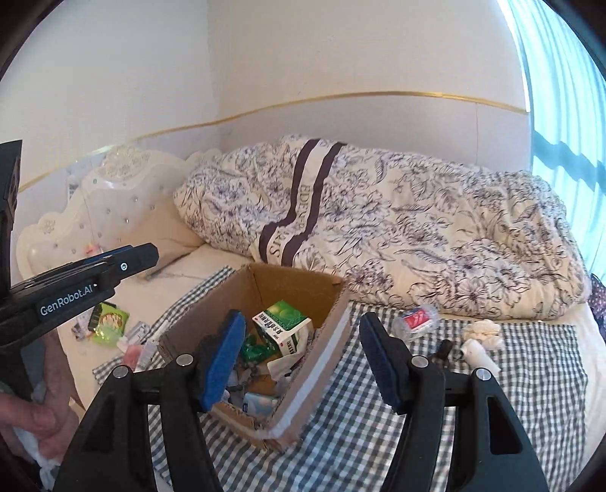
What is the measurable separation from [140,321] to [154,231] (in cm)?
48.1

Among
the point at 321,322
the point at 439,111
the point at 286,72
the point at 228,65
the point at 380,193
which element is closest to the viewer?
the point at 321,322

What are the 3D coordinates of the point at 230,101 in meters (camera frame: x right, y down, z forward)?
(-0.533, -1.118, 1.389)

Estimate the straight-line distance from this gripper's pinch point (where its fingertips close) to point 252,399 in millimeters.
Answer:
261

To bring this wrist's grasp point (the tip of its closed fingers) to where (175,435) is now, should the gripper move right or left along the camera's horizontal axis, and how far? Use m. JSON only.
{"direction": "left", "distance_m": 0.038}

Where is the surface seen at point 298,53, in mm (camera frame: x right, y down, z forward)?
(-27, -1202, 1019)

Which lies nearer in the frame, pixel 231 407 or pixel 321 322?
pixel 231 407

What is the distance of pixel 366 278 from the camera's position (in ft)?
1.73

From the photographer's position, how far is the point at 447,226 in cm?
57.4

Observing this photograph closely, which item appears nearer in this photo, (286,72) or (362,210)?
(362,210)

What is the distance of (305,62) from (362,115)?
0.49 metres

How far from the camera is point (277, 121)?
1.30m

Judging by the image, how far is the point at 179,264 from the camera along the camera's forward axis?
0.82 m

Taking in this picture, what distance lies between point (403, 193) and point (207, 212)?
70.4cm

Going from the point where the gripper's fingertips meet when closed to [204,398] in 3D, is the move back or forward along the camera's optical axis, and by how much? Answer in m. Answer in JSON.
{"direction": "back", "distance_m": 0.066}

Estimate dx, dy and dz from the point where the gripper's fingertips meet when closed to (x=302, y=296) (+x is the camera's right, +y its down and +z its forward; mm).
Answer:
(-1, 47, 325)

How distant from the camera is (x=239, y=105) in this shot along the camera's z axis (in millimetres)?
1372

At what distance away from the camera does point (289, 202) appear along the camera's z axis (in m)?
0.86

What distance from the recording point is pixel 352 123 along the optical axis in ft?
3.63

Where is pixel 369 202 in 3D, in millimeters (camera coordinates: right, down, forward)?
(220, -172, 744)

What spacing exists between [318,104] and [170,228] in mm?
1025

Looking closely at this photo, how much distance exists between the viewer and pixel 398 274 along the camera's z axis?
0.50 meters

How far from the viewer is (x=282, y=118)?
128.0 centimetres

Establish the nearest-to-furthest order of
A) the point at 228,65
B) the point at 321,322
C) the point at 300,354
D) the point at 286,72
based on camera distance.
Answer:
1. the point at 300,354
2. the point at 321,322
3. the point at 286,72
4. the point at 228,65

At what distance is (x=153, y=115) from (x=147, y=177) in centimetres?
45.7

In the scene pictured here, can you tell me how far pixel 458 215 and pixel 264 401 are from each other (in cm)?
66.8

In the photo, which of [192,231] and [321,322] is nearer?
[321,322]
